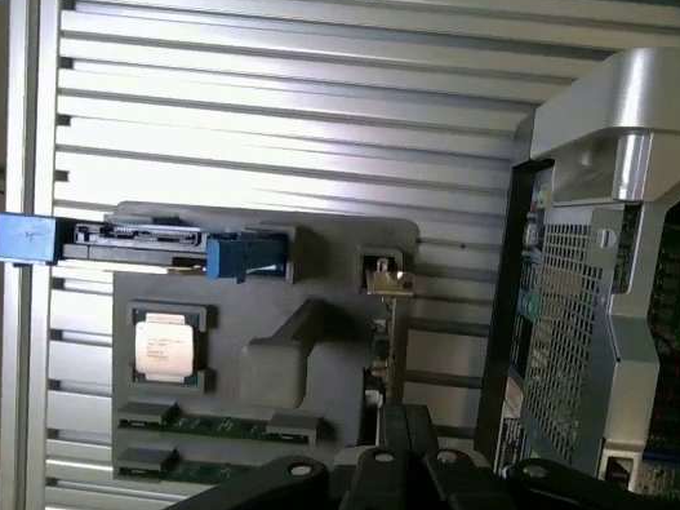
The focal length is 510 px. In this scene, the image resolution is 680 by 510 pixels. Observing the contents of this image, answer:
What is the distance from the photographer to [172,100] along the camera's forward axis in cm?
37.4

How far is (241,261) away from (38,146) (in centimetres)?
24.8

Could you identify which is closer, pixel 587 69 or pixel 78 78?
pixel 587 69

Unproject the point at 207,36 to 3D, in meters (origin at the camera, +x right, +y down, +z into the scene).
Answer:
(-0.093, -0.154, 0.369)

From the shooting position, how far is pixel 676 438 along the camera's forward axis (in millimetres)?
334

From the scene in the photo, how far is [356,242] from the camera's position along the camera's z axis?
36.2 cm

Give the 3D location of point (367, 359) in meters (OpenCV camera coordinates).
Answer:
(0.020, 0.076, 0.366)

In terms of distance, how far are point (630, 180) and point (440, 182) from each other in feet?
0.57

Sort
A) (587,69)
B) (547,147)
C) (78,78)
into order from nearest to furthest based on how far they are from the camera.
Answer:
(547,147) < (587,69) < (78,78)

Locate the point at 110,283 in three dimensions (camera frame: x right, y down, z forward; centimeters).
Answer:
(-17.2, 2.2, 38.7)

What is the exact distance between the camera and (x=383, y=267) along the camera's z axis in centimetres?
31.5

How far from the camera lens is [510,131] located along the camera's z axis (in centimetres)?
35.4

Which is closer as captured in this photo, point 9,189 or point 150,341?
point 150,341

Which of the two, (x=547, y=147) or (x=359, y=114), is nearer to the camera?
(x=547, y=147)

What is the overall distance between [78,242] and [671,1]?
0.39 meters

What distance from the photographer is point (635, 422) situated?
0.19 metres

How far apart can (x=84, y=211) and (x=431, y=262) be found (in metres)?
0.26

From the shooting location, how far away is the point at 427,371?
369 millimetres

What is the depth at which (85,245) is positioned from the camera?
22.1 cm

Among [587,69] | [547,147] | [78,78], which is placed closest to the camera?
[547,147]

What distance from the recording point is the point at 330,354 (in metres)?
0.37

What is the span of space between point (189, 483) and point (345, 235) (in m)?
0.21

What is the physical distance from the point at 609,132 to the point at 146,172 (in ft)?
1.01
